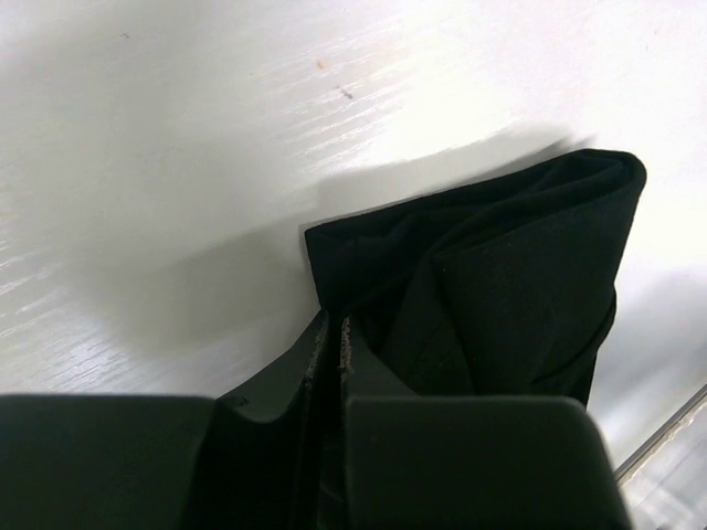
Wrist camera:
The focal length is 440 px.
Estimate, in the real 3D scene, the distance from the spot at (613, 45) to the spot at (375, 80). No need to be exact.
5 inches
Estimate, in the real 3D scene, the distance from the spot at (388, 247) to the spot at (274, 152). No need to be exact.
2 inches
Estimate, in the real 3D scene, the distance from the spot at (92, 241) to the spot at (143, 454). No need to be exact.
4 inches
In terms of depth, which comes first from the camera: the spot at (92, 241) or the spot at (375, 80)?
the spot at (92, 241)
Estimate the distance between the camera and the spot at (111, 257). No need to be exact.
5 inches
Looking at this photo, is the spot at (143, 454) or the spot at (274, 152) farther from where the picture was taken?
the spot at (274, 152)
